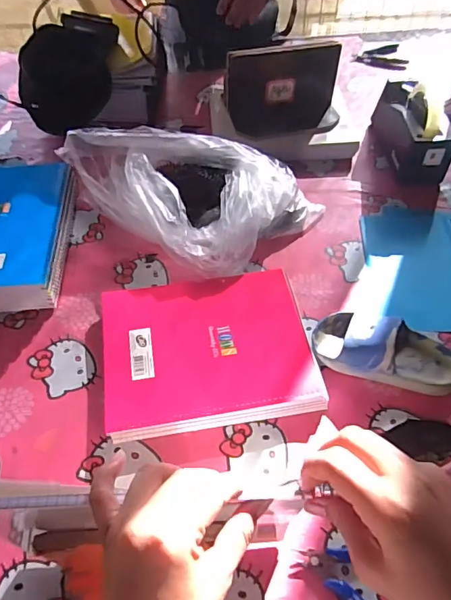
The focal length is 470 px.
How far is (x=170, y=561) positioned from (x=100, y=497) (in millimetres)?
67

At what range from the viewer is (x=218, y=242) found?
65.8 centimetres

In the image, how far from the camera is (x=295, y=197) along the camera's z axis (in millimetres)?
740

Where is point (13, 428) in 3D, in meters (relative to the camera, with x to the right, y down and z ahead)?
(-0.247, 0.151, 0.554)

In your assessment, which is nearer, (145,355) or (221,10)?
(145,355)

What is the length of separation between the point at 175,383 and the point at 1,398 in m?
0.212

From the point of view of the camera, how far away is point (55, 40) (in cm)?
85.3

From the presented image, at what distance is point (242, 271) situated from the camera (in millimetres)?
677

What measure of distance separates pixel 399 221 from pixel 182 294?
379 millimetres

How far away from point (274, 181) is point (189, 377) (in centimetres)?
31.9

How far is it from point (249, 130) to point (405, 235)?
0.358 meters

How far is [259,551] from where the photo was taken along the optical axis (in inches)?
18.54

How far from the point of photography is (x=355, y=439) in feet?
0.960

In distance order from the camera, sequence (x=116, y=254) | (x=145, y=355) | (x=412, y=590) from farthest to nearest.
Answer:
(x=116, y=254) > (x=145, y=355) > (x=412, y=590)

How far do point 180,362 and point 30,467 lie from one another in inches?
7.96

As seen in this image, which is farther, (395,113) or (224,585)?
(395,113)

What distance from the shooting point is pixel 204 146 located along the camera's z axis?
728mm

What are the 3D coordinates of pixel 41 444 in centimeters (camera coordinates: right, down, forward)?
(-21.2, 16.6, 54.7)

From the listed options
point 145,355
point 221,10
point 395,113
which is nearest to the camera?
point 145,355

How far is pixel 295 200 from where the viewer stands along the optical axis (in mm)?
742

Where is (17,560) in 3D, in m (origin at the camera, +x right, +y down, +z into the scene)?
(-0.205, 0.258, 0.470)

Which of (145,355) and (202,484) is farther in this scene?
(145,355)

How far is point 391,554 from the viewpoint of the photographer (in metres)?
0.256
